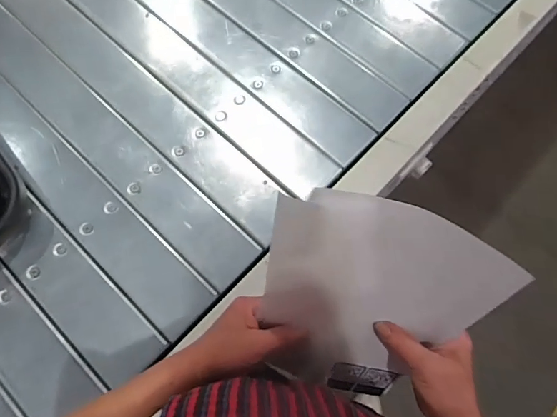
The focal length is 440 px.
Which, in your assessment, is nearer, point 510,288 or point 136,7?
point 510,288

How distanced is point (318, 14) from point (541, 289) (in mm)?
1248

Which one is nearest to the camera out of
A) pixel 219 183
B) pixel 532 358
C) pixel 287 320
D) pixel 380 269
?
pixel 380 269

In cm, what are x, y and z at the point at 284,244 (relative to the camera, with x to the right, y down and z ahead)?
(0.4, 3.1, 37.5)

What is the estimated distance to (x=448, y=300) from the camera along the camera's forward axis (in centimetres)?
38.6

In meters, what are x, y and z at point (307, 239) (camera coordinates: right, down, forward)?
(0.023, 0.025, 0.365)

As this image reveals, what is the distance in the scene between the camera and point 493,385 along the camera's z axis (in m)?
1.69

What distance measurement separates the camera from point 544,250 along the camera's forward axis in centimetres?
153.0

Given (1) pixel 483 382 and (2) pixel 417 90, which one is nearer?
(2) pixel 417 90

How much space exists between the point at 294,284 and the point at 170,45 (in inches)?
25.66

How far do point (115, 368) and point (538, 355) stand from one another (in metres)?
1.50

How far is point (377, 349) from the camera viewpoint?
0.46 m

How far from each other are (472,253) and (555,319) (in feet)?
4.79

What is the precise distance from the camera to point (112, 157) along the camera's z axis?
0.75 metres

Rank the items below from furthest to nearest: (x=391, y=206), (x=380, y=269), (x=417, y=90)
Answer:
(x=417, y=90), (x=380, y=269), (x=391, y=206)

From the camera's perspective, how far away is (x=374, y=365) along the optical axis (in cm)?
47.5

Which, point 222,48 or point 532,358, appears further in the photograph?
point 532,358

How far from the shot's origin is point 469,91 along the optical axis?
0.88 m

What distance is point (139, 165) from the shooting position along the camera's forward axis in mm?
744

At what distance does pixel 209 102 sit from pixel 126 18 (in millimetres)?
291

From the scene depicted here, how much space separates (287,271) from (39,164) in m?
0.55

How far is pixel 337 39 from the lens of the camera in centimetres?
89.3

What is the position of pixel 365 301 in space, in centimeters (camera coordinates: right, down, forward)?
(8.0, 8.6, 41.5)
